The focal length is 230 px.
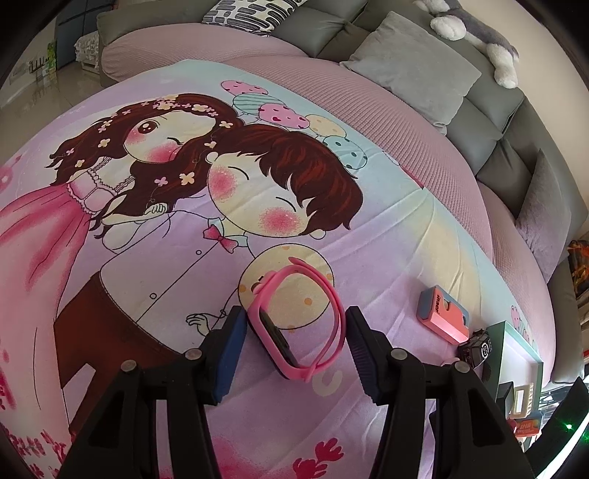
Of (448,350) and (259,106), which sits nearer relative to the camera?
(448,350)

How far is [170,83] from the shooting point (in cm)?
20.3

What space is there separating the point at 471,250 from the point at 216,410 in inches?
14.38

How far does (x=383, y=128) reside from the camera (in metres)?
0.35

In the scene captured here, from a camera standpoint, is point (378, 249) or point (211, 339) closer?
point (211, 339)

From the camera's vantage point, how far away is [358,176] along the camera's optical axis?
9.00 inches

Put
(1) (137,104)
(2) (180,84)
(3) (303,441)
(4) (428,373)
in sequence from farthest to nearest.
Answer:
(2) (180,84) > (1) (137,104) > (3) (303,441) > (4) (428,373)

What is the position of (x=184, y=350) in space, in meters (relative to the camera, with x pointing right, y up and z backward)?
(-0.062, -0.055, -0.110)

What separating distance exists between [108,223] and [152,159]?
67 millimetres

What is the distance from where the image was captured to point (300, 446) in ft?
0.33

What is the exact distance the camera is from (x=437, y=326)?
0.530ft

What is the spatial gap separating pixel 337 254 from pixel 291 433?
0.435 feet

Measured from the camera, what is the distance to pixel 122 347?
9.5 cm

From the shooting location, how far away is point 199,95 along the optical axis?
20.3 cm

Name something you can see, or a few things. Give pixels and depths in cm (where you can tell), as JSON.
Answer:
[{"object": "black toy car", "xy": [477, 347], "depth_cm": 15.7}, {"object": "green-rimmed tray", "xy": [515, 328]}, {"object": "pink watch", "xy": [294, 320], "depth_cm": 14.2}, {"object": "cartoon-print sheet", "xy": [146, 258], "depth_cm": 12.4}]

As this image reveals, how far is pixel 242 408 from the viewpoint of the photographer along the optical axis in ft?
0.34

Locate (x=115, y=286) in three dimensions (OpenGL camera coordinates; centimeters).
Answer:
(-11.1, -2.0, -10.7)

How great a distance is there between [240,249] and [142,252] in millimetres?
68
